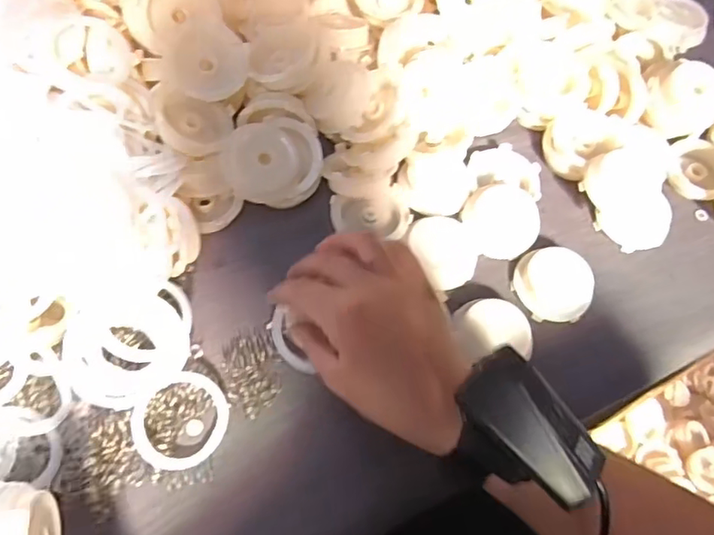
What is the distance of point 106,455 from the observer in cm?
31.9

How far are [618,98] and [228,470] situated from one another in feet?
1.279

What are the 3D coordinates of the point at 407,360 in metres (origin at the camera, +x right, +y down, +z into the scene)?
(0.025, 0.045, 0.277)

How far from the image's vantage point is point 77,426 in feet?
1.096

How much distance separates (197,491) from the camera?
12.65 inches

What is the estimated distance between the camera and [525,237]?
0.407m

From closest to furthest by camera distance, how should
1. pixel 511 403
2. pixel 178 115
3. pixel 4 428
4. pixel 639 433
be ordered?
1. pixel 511 403
2. pixel 4 428
3. pixel 178 115
4. pixel 639 433

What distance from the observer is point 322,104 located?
41.1cm

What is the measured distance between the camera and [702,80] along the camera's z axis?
16.37 inches

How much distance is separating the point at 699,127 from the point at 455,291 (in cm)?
24.6

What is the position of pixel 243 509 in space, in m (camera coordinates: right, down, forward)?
(-0.066, 0.140, 0.329)

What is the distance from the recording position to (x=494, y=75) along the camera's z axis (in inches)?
17.25

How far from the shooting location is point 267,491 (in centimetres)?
33.6

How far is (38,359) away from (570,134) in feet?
1.289

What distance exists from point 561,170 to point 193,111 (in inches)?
10.75

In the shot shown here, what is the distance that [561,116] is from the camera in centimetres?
43.6

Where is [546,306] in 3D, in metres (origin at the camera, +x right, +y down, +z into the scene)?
(0.129, 0.027, 0.387)

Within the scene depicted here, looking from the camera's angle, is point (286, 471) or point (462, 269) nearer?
point (286, 471)

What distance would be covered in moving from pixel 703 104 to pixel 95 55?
44.2 cm

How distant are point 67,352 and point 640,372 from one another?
1.200 feet

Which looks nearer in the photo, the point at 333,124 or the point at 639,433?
the point at 333,124

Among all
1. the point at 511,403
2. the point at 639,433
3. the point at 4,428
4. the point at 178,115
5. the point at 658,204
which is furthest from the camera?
the point at 639,433

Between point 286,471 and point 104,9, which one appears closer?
point 286,471
